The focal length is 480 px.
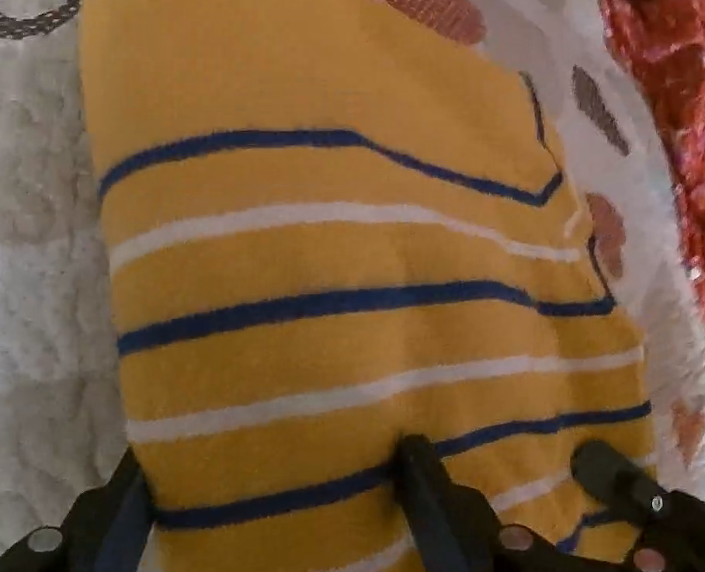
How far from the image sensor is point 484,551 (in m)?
0.07

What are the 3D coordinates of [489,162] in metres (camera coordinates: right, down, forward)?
(0.052, -0.046, 0.171)

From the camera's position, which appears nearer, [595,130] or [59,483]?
[59,483]

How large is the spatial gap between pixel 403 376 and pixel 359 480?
28 millimetres

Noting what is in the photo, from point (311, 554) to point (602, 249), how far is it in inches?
10.74

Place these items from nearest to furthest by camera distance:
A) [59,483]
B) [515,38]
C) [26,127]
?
[59,483]
[26,127]
[515,38]

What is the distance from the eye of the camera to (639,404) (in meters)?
0.17

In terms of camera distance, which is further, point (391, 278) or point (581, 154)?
point (581, 154)

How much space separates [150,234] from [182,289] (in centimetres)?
1.6

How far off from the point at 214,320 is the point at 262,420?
0.079 ft

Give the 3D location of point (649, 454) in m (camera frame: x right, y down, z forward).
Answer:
(0.127, 0.066, 0.163)

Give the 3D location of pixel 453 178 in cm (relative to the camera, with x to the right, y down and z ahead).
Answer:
(3.4, -3.6, 15.4)

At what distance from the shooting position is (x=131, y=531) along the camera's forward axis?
7.9 cm

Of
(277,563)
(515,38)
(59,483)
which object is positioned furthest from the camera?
(515,38)

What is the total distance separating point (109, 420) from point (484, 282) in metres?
0.12

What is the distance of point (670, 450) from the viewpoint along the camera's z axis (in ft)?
0.91

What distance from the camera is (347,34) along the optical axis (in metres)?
0.15

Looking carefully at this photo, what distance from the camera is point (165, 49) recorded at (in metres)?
0.11

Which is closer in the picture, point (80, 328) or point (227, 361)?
point (227, 361)

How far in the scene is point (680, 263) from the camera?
13.74 inches

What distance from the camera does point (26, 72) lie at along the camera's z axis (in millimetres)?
144

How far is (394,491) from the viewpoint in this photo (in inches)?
4.16
